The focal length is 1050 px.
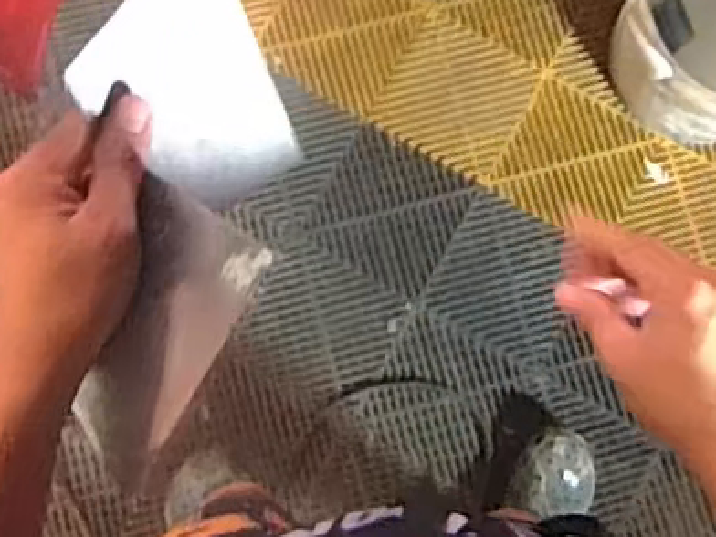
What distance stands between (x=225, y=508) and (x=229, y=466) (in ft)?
1.593

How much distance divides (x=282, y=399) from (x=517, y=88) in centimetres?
55.3

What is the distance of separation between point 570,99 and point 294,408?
0.585 meters

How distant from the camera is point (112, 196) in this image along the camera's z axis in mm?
469

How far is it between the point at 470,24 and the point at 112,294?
1.140 m

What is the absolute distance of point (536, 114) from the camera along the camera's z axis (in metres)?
1.504

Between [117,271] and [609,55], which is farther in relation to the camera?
[609,55]

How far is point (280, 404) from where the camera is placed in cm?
143.7

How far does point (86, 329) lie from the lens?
0.460 meters

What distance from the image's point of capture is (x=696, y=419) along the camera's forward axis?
0.526m

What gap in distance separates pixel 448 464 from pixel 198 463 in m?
0.333

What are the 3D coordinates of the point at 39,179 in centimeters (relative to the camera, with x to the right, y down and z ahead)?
(-13.5, -3.8, 45.1)

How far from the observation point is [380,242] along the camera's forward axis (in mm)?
1473

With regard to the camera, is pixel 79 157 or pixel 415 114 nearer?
pixel 79 157

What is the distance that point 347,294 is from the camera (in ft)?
4.772

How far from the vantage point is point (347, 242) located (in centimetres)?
147.1

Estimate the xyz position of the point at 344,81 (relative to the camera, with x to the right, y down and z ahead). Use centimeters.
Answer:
(-1.9, -26.9, 150.7)

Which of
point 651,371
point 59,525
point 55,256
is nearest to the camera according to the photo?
point 55,256

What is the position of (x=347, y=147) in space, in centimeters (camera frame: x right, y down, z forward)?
(-1.4, -17.3, 149.5)

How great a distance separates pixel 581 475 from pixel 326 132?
0.584 m

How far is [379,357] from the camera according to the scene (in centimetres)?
144.0

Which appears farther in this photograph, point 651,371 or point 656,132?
point 656,132

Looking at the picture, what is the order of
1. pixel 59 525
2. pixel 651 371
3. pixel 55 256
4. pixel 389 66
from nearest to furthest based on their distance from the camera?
pixel 55 256 < pixel 651 371 < pixel 59 525 < pixel 389 66
